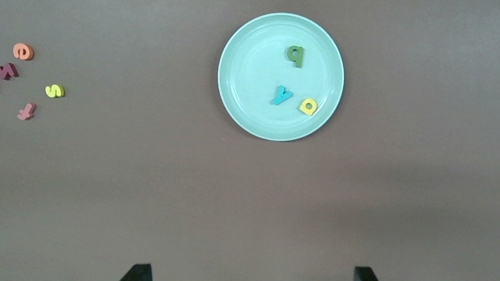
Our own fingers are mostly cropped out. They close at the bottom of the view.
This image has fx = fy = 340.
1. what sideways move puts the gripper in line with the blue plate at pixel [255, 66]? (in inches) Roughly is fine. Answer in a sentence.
The lateral move that lines the hand up with the blue plate at pixel [255, 66] is 1 inch left.
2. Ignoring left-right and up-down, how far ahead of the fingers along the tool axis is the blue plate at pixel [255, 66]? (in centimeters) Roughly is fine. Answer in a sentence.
Counting only the direction the gripper points, the blue plate at pixel [255, 66] is ahead of the jaw tips by 41 centimeters.
